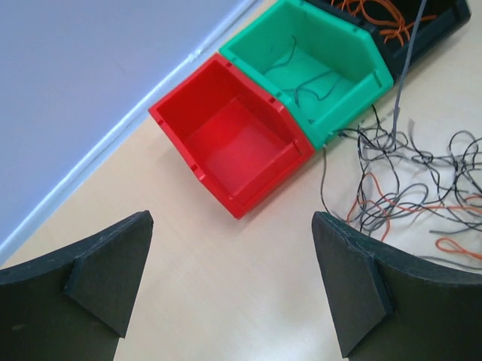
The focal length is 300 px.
**If this image were displayed normally, would the part of the black plastic tray at [453, 13] show up on the left or right half?**
right

**A puck slides from the green bin at [315, 60] horizontally toward the left border of the image. Will it go over the image's central vertical line?**
yes

**Would the part of the black plastic tray at [453, 13] survive a crop that discards the left half of the image?**
yes

